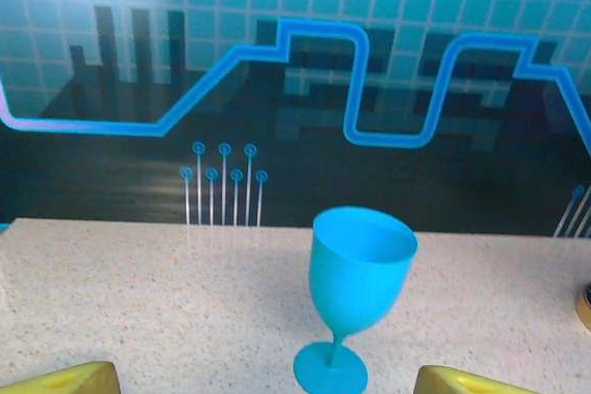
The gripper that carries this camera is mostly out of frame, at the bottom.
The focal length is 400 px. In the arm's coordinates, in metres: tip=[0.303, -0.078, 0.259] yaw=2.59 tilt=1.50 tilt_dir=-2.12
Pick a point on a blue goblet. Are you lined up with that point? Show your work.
Blue goblet: pixel (359, 291)
Where the gripper would land if lowered straight down: below the image
Gap right in the image ≈ 0.078 m
Gap up in the image ≈ 0.180 m
Image right, in the arm's axes = (cos(yaw), sin(yaw)) = (cos(2.59), sin(2.59)) = (-0.852, 0.524)
Image up, in the arm's axes = (-sin(yaw), cos(yaw)) = (-0.524, -0.852)
Move = gap right × image right + gap up × image up = 0.078 × (-0.852, 0.524) + 0.180 × (-0.524, -0.852) = (-0.161, -0.112) m
Goal = tip + move = (0.303, -0.078) + (-0.161, -0.112) = (0.142, -0.190) m
Length of the move = √((-0.161)² + (-0.112)²) = 0.196 m
Lined up (within 0.02 m)? 0.196 ≥ 0.02, so no
